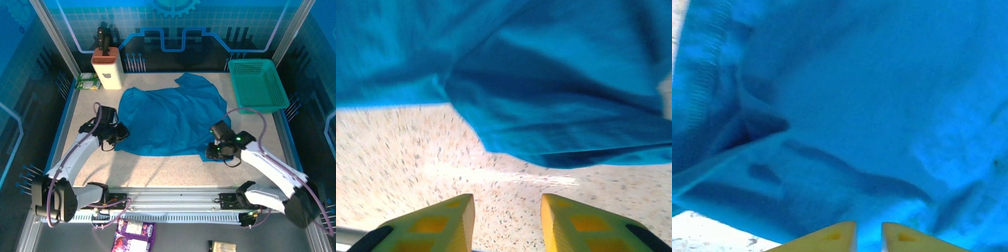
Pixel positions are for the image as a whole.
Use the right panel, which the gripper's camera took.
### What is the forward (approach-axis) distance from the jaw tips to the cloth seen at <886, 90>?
Approximately 13.1 centimeters.

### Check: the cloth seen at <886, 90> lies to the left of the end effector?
No.

